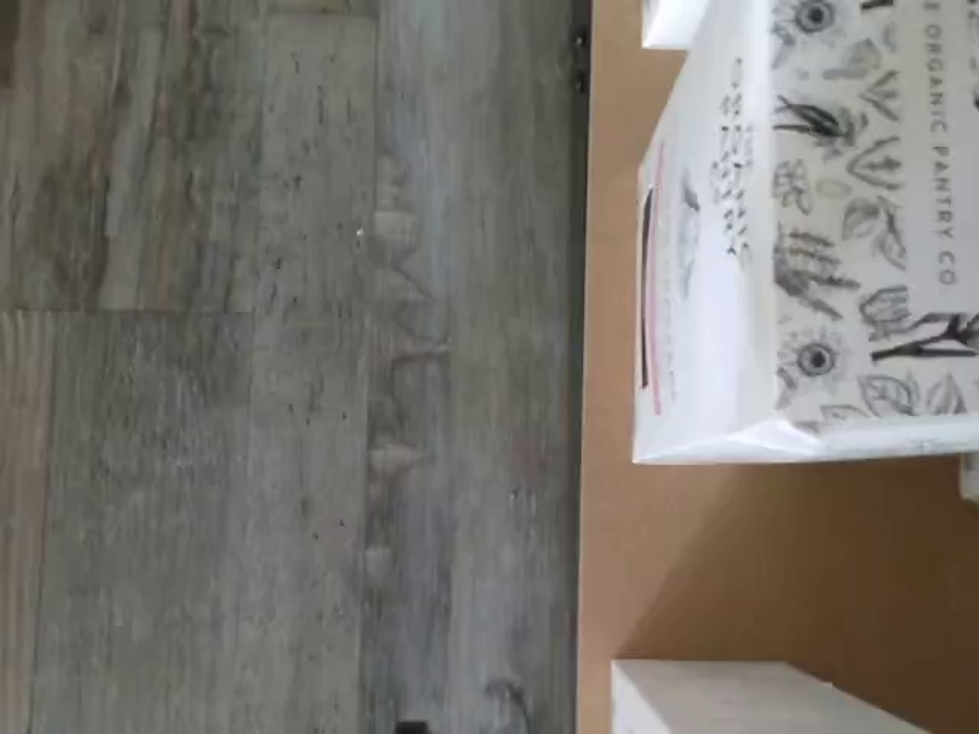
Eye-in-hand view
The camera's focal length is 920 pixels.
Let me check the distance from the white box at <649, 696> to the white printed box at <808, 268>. I'd say 14.9 cm.
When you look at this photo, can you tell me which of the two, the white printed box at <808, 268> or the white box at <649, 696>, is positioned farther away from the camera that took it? The white box, it's more distant.
